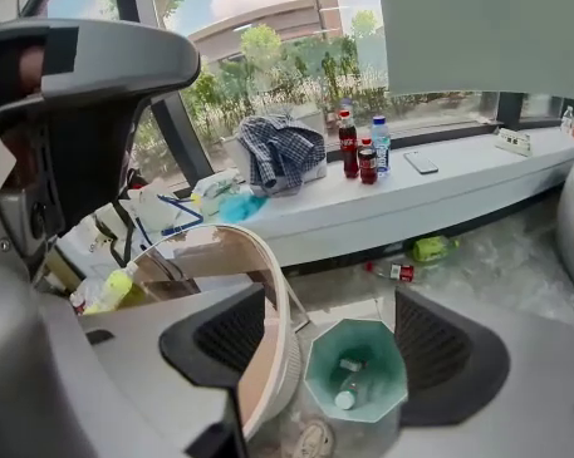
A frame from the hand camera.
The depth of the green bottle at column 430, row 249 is 0.628 meters.
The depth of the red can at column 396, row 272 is 0.664 meters.
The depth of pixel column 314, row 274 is 0.828 meters.
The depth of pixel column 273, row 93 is 0.650 meters.
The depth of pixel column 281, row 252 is 0.714 meters.
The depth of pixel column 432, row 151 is 0.588 meters.
